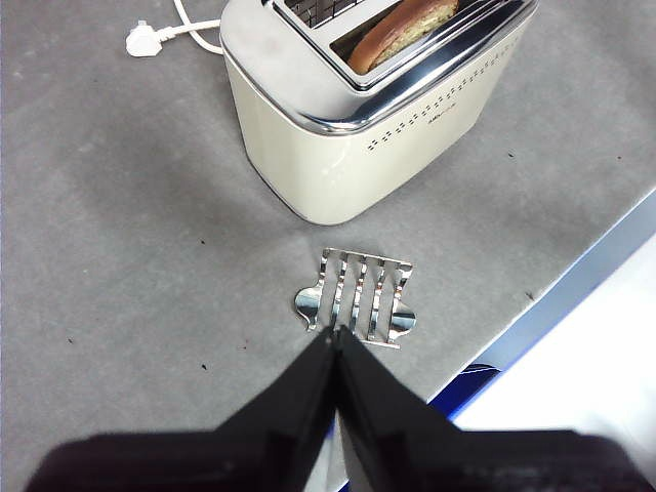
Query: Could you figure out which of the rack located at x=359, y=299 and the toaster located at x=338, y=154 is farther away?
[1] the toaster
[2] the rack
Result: [2] the rack
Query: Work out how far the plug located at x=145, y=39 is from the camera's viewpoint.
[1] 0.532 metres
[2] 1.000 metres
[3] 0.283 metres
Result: [1] 0.532 metres
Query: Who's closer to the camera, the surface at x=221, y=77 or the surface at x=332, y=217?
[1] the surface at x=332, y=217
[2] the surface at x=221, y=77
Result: [1] the surface at x=332, y=217
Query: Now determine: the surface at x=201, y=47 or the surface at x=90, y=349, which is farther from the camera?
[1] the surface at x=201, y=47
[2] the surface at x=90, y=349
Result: [1] the surface at x=201, y=47
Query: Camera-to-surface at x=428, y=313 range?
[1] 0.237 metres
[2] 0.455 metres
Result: [2] 0.455 metres
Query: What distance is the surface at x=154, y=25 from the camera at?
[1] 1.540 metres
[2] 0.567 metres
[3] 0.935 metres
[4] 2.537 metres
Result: [2] 0.567 metres
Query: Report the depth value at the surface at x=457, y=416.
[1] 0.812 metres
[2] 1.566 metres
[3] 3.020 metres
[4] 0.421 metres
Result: [4] 0.421 metres
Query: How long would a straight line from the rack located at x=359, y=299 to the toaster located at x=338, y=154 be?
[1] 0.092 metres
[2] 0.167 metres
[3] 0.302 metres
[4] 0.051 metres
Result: [2] 0.167 metres
